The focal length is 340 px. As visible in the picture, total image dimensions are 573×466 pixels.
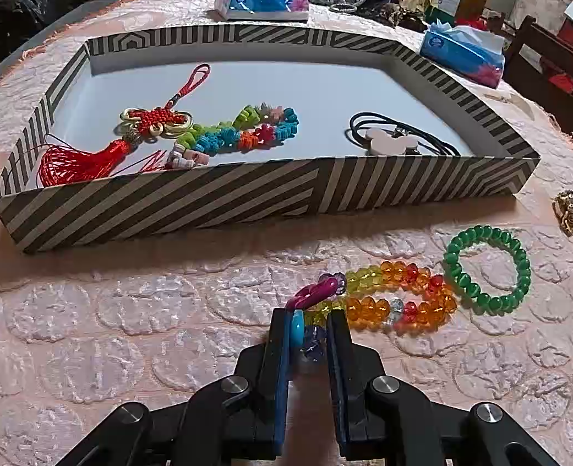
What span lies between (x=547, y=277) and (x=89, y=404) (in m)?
0.249

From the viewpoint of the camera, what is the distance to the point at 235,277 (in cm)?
14.1

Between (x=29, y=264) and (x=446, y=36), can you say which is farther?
(x=446, y=36)

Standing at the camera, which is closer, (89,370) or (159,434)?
(159,434)

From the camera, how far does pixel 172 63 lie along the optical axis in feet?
0.922

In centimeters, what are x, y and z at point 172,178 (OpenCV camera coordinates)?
(-4.4, -2.1, 12.5)

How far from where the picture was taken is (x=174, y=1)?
50.2cm

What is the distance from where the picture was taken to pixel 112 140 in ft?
0.630

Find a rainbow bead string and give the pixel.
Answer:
(393, 291)

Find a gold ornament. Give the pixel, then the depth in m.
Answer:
(568, 212), 0.208 m

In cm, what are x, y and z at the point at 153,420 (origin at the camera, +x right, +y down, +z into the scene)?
(-3.2, 4.3, 6.6)

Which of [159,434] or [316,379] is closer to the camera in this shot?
[159,434]

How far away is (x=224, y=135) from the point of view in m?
0.191

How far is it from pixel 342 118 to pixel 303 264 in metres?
0.142

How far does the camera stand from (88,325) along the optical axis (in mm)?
115

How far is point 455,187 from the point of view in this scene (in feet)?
0.609

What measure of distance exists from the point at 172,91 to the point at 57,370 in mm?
217

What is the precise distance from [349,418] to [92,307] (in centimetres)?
10.9

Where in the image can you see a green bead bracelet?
(487, 269)

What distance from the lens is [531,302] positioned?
0.152m

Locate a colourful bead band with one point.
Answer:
(234, 131)

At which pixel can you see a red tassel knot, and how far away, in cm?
[135,128], 19.1 cm

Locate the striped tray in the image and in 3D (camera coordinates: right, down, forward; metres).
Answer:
[157,211], at (-0.055, -0.009, 0.136)
